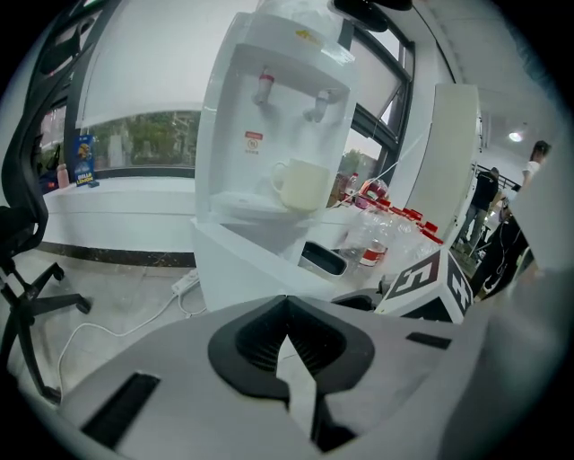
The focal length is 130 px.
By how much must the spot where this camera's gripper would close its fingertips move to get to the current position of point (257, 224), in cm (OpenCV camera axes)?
(-7.2, -6.7, 18.4)

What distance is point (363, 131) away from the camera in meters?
0.89

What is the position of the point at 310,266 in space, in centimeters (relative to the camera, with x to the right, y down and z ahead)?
(9.9, 15.2, 55.2)

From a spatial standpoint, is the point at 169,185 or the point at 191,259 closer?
the point at 169,185

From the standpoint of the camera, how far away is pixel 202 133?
6.89 inches

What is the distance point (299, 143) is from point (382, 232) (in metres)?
0.70

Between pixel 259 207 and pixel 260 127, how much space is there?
160 millimetres

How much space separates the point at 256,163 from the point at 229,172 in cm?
5.9

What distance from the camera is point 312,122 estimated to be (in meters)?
0.25

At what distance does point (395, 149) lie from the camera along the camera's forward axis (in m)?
1.00

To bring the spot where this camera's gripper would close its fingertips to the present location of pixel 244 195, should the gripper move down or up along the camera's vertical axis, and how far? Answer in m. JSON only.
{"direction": "up", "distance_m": 0.125}

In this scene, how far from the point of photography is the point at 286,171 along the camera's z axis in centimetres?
25.1

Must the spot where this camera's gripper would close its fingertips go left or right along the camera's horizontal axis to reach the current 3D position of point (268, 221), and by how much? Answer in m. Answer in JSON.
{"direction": "left", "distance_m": 0.048}

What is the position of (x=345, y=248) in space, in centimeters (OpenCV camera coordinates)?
(40.4, 12.6, 88.8)

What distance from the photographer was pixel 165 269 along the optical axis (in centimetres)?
52.1

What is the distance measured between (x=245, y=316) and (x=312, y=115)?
34.3 centimetres

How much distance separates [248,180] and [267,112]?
142 mm

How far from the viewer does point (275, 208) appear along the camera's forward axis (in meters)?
0.26

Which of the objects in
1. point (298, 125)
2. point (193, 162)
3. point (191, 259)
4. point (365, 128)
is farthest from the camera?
point (365, 128)

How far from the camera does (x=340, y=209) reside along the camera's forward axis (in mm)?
774

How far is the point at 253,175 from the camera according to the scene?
10.48 inches

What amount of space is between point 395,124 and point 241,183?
161.8 cm

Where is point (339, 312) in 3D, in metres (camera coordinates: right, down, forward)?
(0.035, 0.054, 0.078)

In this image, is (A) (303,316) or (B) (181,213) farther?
(B) (181,213)

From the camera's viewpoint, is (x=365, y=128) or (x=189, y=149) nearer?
(x=189, y=149)

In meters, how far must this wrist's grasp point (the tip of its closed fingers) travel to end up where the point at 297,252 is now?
0.33

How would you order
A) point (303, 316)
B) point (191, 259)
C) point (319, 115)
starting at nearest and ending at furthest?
1. point (303, 316)
2. point (319, 115)
3. point (191, 259)
